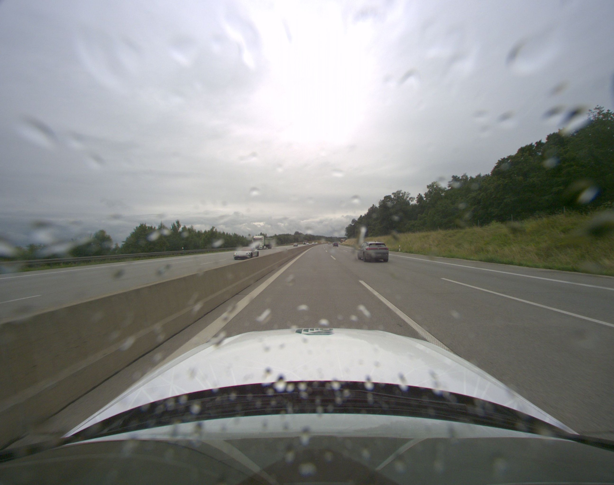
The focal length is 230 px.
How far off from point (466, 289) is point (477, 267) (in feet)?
24.5

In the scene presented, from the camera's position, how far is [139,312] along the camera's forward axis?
3.27 m

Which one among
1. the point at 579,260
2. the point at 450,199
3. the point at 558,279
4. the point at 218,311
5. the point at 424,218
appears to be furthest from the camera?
the point at 424,218

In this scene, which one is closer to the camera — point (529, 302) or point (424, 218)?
point (529, 302)

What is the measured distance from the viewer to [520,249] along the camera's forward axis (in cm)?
1911

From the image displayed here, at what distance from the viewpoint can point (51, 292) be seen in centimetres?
902

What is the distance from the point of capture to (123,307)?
305 centimetres

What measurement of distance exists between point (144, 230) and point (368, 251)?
3811cm

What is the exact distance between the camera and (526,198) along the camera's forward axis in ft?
97.6

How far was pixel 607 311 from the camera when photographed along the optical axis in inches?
193

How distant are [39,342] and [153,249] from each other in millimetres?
43458

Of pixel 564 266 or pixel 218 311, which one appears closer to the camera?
pixel 218 311

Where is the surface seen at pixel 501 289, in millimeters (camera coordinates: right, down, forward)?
(5984, 1496, 7231)

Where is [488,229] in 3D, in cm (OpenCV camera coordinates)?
(2043, -132, 2648)

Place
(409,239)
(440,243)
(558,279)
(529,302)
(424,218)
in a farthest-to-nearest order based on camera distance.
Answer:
(424,218)
(409,239)
(440,243)
(558,279)
(529,302)

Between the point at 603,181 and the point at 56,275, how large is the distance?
55564 mm

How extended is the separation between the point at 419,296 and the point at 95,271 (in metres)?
20.4

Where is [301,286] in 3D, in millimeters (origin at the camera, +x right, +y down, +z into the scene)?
(-350, 1541, 7863)

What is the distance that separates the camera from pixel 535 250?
1739 cm

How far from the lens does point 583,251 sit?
47.6 ft

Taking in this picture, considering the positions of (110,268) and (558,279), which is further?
(110,268)

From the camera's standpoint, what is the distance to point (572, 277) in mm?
9405

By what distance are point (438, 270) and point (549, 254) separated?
442 inches
